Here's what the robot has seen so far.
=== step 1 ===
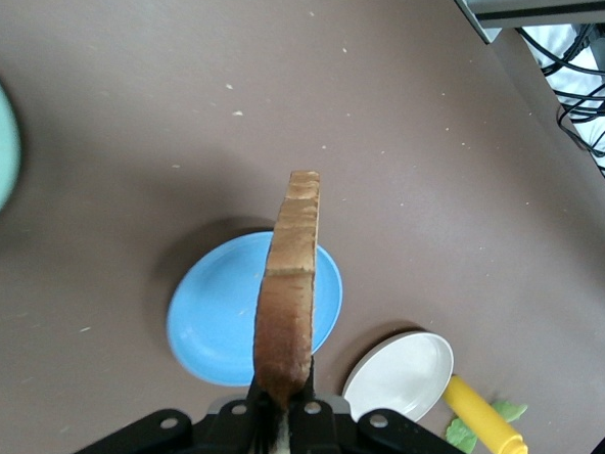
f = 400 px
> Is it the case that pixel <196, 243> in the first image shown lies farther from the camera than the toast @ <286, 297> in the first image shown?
Yes.
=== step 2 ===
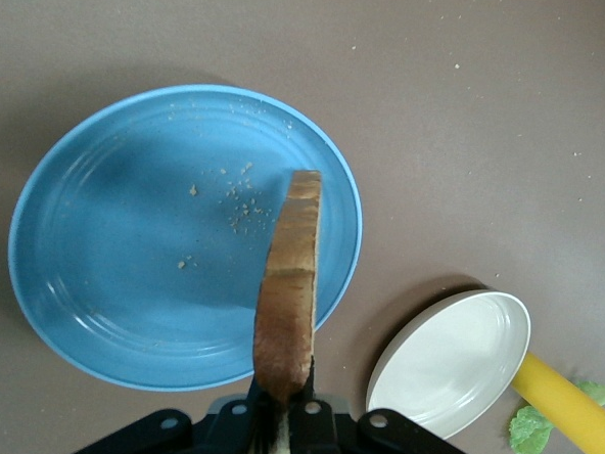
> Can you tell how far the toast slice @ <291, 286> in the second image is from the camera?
13.2 centimetres.
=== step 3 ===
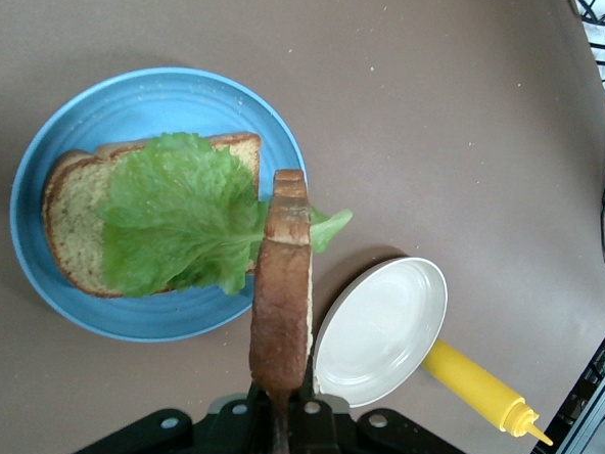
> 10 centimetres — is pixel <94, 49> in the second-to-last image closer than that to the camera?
No.
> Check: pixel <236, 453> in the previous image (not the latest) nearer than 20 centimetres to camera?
Yes.
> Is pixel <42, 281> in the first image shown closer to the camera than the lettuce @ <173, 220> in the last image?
No.
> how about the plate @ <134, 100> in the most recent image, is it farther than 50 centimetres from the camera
No.
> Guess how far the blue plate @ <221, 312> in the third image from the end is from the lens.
45.0 centimetres.
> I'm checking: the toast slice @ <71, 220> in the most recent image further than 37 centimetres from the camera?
No.
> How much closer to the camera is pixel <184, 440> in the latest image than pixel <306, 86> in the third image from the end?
28.4 centimetres.
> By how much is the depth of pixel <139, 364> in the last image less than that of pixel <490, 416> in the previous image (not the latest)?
18.7 centimetres.
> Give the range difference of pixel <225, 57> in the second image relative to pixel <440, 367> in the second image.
-20.2 centimetres.
